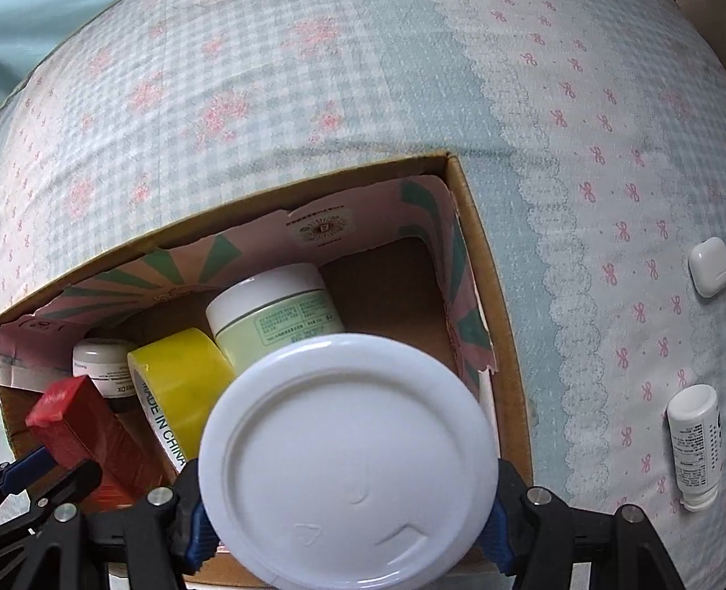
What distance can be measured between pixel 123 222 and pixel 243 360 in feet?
0.62

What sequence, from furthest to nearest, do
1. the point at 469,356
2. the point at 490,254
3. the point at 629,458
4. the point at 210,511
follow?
the point at 629,458 > the point at 469,356 > the point at 490,254 > the point at 210,511

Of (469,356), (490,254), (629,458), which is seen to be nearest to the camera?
(490,254)

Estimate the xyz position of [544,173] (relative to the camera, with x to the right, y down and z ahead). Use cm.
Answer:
(12.8, -8.9, 21.3)

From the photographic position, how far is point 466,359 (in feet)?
0.55

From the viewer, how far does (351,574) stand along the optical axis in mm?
62

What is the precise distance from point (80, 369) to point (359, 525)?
0.729ft

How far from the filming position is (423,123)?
22.1 centimetres

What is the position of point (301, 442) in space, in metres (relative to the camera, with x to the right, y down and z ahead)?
(-0.013, 0.030, 0.066)

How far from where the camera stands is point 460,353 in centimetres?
18.2

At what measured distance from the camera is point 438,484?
0.07 m

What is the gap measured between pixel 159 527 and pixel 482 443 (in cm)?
7.3

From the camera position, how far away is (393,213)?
0.540ft

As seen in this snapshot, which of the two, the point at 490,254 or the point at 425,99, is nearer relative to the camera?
the point at 490,254

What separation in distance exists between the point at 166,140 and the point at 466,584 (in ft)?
1.41

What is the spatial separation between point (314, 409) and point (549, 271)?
20.0cm

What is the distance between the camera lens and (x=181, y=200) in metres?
0.23

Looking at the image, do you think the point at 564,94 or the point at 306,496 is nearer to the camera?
the point at 306,496

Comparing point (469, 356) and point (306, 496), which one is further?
point (469, 356)

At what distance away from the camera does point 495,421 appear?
0.12 metres

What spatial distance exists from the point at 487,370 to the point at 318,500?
0.281 feet

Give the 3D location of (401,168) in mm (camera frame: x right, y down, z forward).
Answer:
(15, -49, 128)

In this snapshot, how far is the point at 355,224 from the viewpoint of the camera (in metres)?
0.17
